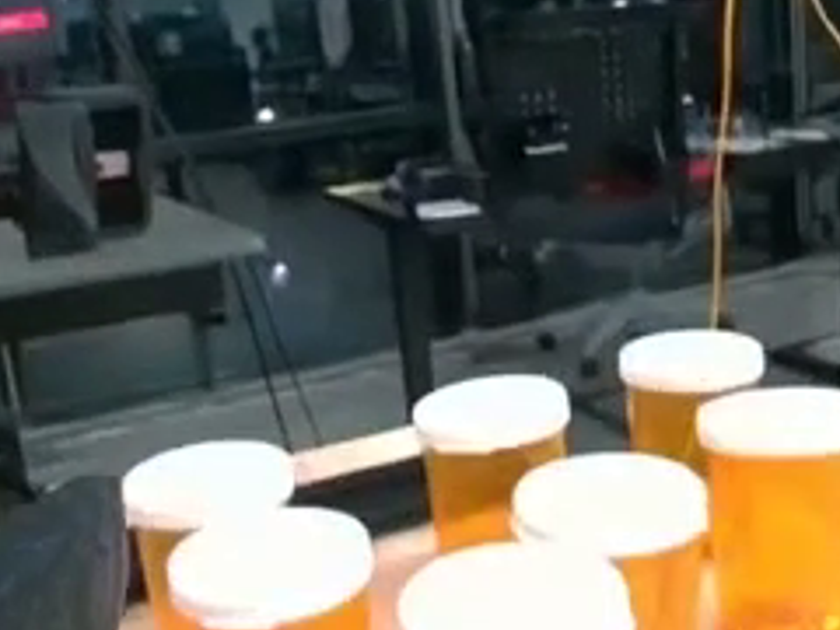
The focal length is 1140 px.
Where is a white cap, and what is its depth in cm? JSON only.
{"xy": [512, 603], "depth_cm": 22.6}
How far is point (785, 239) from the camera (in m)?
4.38
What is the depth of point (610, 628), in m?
0.22
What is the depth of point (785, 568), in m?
0.30
